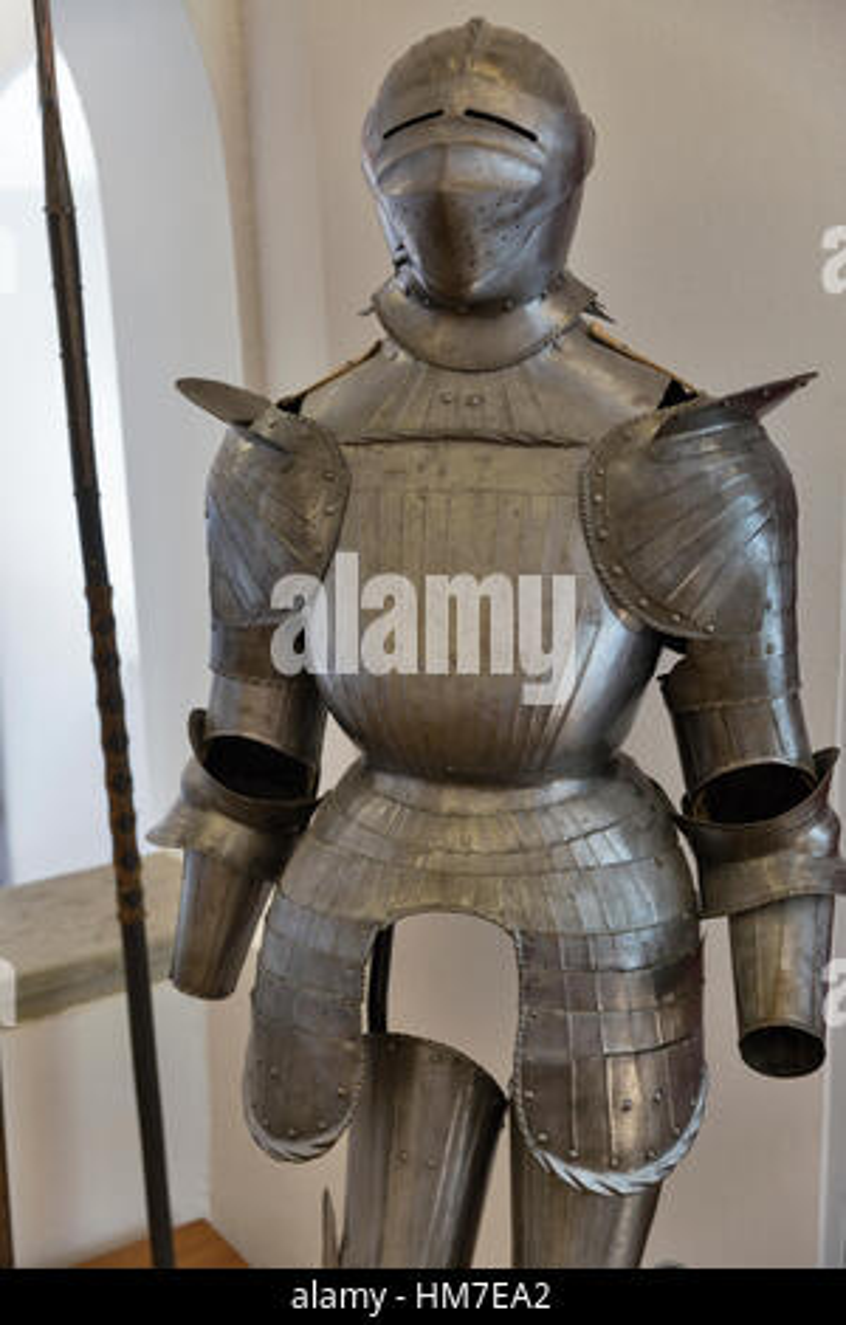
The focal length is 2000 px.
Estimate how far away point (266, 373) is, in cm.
273.9
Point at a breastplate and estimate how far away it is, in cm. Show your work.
Pixel: (477, 528)
Endpoints: (461, 376), (500, 782)
Apparent span = sqrt((500 - 461)^2 + (782 - 376)^2) = 408 px
True span: about 39.3 cm
Distance from the camera = focal length * true span / apparent span = 2000 * 39.3 / 408 = 192.6 cm
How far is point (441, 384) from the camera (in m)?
1.964
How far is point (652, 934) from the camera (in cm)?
192.1
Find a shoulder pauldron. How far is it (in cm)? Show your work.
Pixel: (695, 517)
Endpoints: (683, 638), (706, 398)
Apparent span = sqrt((706 - 683)^2 + (638 - 398)^2) = 241 px
True span: about 22.9 cm
Distance from the camera = focal length * true span / apparent span = 2000 * 22.9 / 241 = 190.0 cm
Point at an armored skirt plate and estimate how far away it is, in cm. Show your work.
Pixel: (562, 934)
Endpoints: (269, 923), (697, 996)
Apparent span = sqrt((697 - 269)^2 + (996 - 923)^2) = 434 px
True span: about 41.9 cm
Distance from the camera = focal length * true span / apparent span = 2000 * 41.9 / 434 = 193.1 cm
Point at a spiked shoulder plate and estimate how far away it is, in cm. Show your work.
Pixel: (266, 500)
Endpoints: (266, 401), (266, 624)
Apparent span = 624 - 401 = 223 px
True span: about 22.6 cm
Distance from the camera = focal length * true span / apparent span = 2000 * 22.6 / 223 = 202.7 cm
